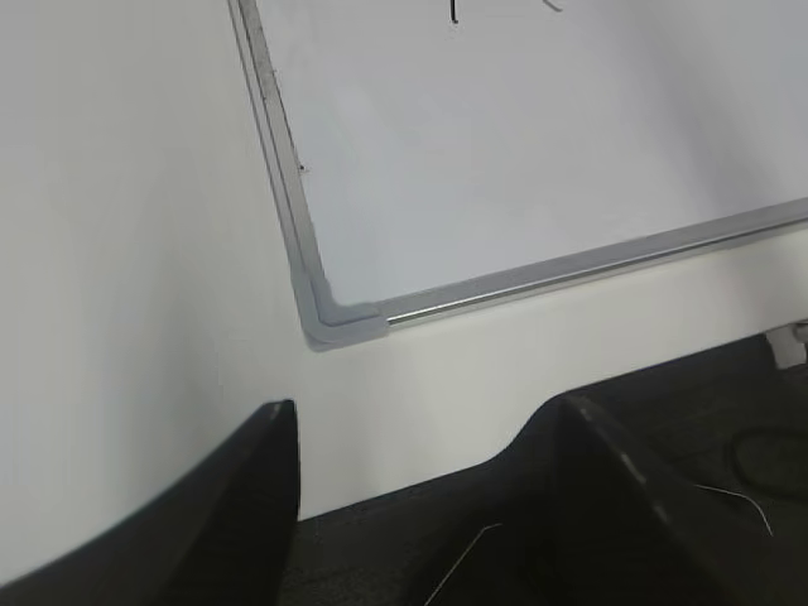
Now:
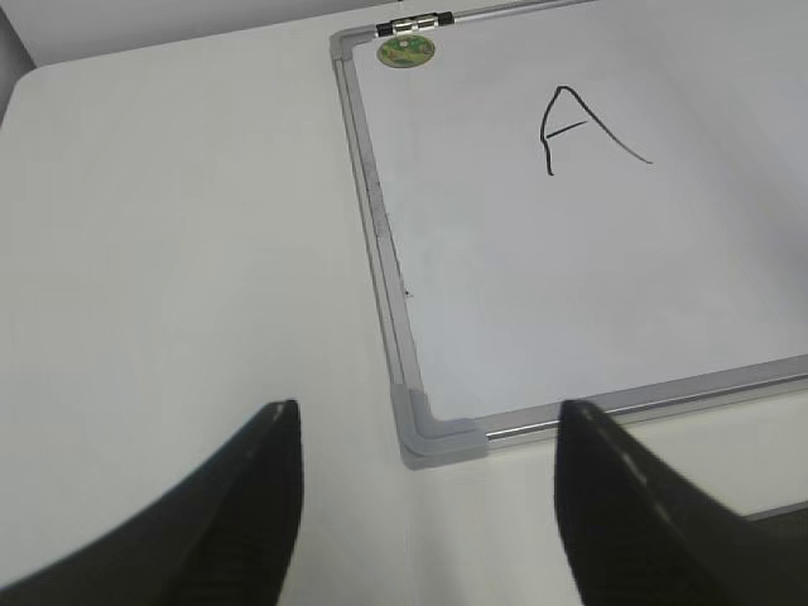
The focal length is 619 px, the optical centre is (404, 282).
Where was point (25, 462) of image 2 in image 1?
out of view
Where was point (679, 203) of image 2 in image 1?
[581, 63]
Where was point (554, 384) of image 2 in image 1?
[451, 264]
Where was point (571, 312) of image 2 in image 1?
[469, 188]
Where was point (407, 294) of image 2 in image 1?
[302, 169]
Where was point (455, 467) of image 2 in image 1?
[357, 350]
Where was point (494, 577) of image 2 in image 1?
[394, 447]
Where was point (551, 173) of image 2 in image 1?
[454, 22]
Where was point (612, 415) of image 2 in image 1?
[503, 294]
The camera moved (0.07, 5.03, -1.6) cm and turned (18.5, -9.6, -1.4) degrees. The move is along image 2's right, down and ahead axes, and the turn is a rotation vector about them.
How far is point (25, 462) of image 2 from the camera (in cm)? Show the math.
In image 1: out of view, so can't triangulate
Depth: about 37.2 cm
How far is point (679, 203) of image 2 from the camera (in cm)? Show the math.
In image 1: (581, 63)
Lens distortion: small
With the camera's turn undone = (581, 63) rotated by (-18.5, 9.6, 1.4) degrees = (689, 271)
Parallax in y = 271 - 203 = 68 px
Pixels from centre = 271 - 282 = -11 px
Depth = (focal length * move down - pixels from centre * move ahead) / parallax = (619 * 5.03 - (-11) * (-1.6)) / 68 = (3113.57 - 17.6) / 68 = 3095.97 / 68 = 45.5 cm
